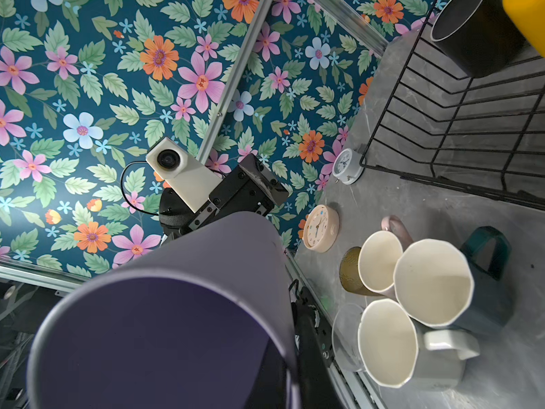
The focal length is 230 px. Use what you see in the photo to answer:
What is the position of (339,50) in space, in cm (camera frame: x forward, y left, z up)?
(73.5, -22.4, 48.2)

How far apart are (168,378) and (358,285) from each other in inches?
12.52

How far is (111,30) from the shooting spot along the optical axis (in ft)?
2.027

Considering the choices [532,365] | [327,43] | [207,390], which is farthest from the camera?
[327,43]

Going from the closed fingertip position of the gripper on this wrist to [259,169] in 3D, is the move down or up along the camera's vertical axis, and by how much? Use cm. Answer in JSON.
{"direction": "up", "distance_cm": 8.6}

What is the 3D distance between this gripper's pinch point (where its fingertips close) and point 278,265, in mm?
30

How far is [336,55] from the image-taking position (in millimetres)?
738

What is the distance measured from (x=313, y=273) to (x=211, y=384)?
0.551m

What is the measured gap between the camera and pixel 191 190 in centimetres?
27.4

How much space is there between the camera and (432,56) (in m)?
0.488

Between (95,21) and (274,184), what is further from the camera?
(95,21)

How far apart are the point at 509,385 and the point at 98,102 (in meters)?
0.939

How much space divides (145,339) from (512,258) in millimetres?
377

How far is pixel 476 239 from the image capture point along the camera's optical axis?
0.216 metres

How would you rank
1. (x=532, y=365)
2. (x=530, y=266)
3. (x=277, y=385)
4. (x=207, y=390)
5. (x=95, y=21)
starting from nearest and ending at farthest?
(x=277, y=385) → (x=207, y=390) → (x=532, y=365) → (x=530, y=266) → (x=95, y=21)

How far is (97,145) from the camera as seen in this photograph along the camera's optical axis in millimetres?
670

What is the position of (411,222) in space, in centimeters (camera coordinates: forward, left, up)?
(40.1, -25.6, -3.0)

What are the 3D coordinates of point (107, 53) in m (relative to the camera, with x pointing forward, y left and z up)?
(0.628, 0.432, 0.372)

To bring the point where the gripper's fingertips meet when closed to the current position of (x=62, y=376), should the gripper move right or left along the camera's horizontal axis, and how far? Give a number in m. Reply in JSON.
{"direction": "left", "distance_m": 0.074}

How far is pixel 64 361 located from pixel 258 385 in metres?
0.066

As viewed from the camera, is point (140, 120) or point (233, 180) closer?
point (233, 180)

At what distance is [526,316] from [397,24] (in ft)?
2.443

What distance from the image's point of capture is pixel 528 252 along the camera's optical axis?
0.800ft

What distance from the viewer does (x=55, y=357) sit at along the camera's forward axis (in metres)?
0.078

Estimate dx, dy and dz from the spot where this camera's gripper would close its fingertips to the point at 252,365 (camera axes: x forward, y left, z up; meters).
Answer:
(0.028, 0.016, -0.031)

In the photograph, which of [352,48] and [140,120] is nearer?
[140,120]

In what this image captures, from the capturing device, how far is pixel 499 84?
0.323 m
